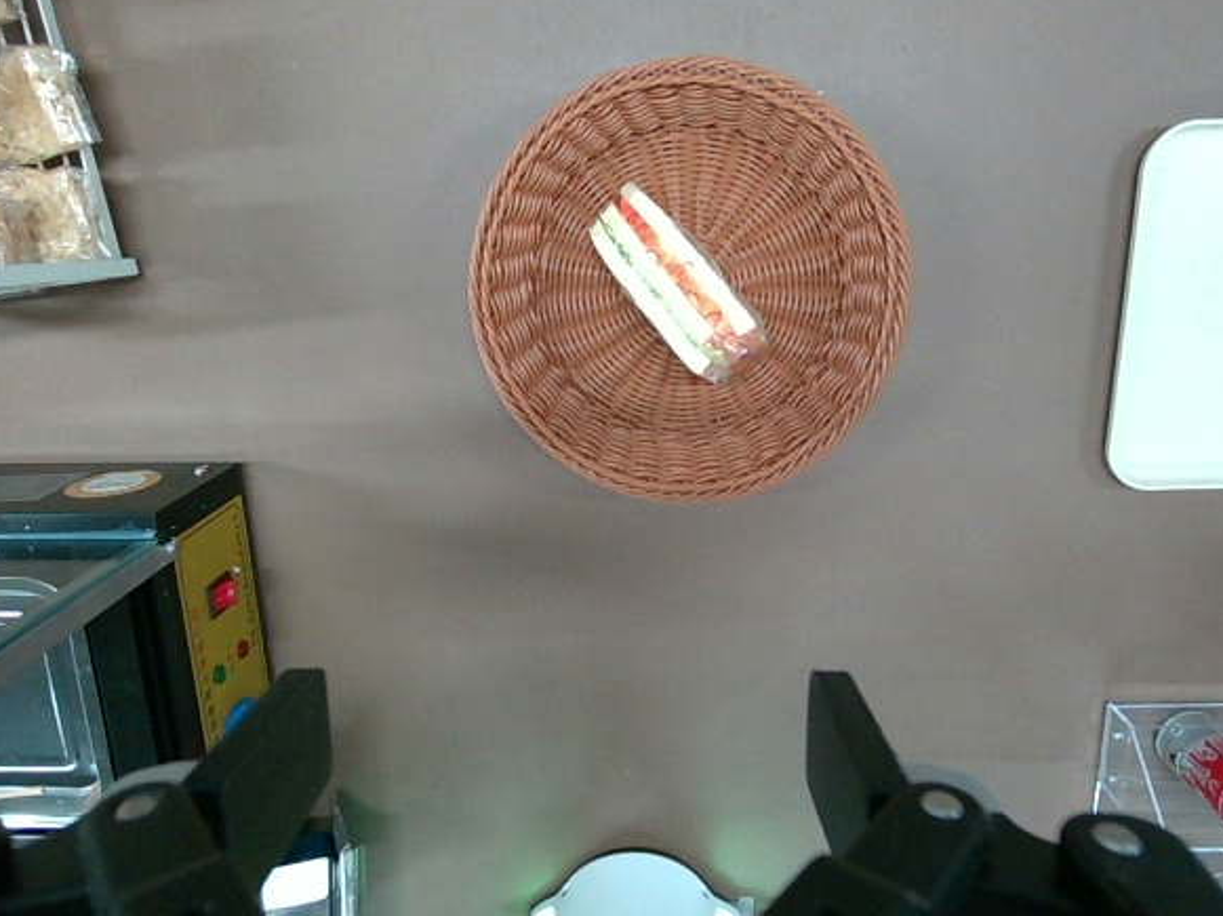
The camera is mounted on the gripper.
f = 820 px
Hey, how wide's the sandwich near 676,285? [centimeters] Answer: 5.2 cm.
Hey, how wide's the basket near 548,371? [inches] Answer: 11.5 in.
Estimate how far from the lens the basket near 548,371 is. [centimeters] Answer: 59.5 cm.
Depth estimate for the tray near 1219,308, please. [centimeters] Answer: 58.9 cm.
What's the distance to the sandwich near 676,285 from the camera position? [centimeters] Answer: 50.4 cm.
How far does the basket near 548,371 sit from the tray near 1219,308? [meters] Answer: 0.490 m.
